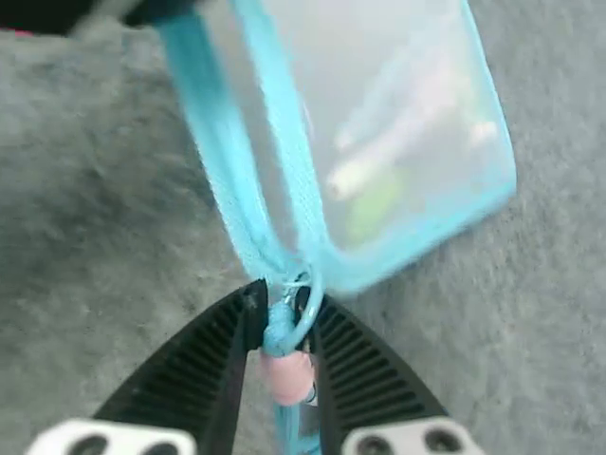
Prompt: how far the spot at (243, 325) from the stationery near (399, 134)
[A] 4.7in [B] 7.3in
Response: B

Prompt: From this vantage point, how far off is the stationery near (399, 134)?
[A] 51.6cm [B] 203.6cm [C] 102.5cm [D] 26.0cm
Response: D

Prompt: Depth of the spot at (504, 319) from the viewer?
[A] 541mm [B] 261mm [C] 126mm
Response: B

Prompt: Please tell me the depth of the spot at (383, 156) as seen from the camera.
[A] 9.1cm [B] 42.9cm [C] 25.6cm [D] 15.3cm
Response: C

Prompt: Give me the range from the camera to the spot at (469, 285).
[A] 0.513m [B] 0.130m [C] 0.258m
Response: C

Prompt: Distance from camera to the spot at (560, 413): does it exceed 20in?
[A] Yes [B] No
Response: B

